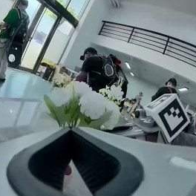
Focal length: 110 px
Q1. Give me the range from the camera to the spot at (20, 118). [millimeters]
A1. 419 mm

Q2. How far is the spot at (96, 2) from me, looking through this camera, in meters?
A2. 3.744 m

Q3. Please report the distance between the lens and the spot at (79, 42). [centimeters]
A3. 417.6 cm

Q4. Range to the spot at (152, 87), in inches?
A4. 236.1 in

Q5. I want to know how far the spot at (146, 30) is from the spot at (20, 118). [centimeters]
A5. 511.1 cm

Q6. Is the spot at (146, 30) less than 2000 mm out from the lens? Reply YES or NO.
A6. NO

